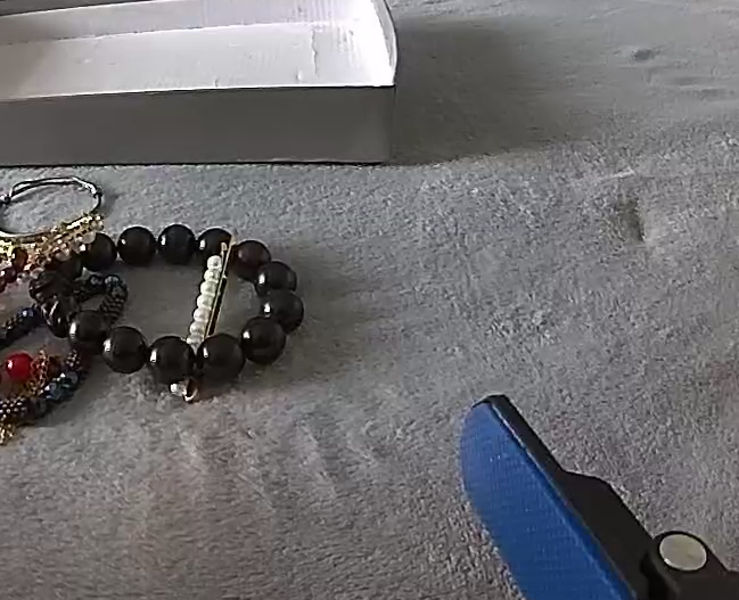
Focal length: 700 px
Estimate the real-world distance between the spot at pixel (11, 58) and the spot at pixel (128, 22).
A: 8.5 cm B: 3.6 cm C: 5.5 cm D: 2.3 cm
A
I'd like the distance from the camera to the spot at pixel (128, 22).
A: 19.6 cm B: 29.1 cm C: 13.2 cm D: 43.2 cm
D
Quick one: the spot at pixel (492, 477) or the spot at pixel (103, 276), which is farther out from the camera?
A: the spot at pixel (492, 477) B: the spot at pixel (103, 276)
B
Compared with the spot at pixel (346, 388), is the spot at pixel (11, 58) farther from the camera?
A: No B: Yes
B
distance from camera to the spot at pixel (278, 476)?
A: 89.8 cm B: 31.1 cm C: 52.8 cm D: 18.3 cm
D
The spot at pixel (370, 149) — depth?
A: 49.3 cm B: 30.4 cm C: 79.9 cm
B
